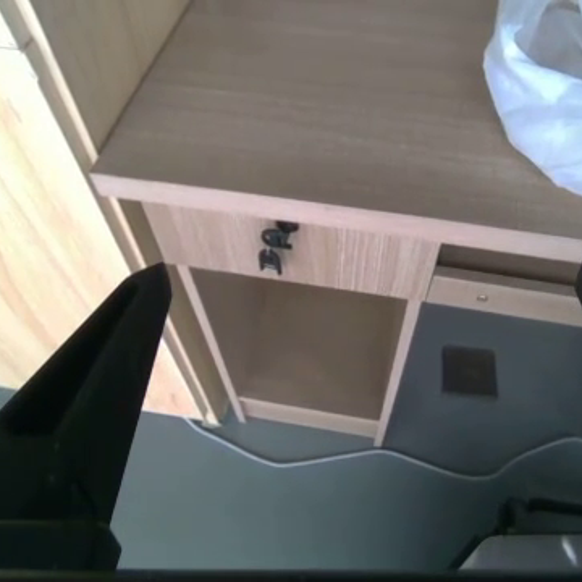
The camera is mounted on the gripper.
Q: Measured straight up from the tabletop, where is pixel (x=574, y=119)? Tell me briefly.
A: It's 59 mm up.
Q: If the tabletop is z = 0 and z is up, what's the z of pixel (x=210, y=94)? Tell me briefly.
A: It's 0 mm up.
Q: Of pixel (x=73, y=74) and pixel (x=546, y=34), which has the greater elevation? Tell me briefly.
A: It's pixel (x=73, y=74).
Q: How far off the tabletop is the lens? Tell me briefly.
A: It's 338 mm up.
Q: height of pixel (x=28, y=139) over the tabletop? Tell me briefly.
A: Its height is 23 mm.
